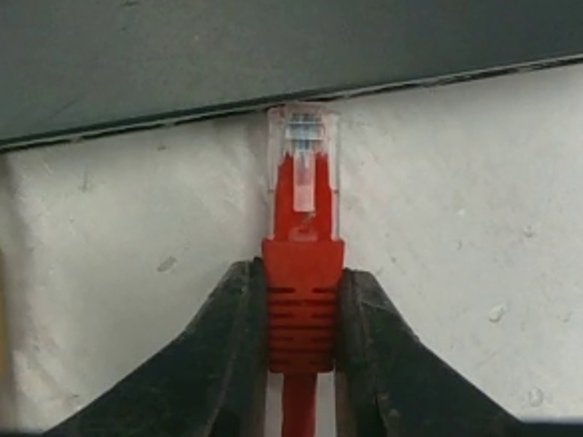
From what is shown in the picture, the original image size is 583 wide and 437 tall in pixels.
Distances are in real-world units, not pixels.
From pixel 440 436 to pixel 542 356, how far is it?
8.9 centimetres

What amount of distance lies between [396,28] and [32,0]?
0.05m

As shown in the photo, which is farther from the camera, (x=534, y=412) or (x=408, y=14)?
(x=534, y=412)

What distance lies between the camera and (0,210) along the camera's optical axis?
0.15 meters

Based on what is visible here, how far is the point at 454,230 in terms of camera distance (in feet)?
0.52

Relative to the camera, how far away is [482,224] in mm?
159

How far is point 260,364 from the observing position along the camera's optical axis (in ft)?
0.39

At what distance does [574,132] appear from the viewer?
0.527ft

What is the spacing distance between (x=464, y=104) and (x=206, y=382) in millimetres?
84

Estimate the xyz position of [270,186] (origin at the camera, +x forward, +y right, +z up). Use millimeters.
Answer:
(146, -3, 5)

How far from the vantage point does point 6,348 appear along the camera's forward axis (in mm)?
147

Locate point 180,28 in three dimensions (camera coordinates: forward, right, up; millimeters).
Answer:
(126, -16, 28)

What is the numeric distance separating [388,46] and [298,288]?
40mm

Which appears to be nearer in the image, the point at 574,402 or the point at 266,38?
the point at 266,38

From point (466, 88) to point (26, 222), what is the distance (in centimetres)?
8.1

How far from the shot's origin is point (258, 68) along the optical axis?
0.13 m

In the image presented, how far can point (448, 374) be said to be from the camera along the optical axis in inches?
3.78

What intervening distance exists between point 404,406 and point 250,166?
0.241 feet

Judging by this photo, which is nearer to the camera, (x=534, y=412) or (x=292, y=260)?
(x=292, y=260)

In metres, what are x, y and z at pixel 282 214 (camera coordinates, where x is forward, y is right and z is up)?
(0.139, -0.001, 0.001)

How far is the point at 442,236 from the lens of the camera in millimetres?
157
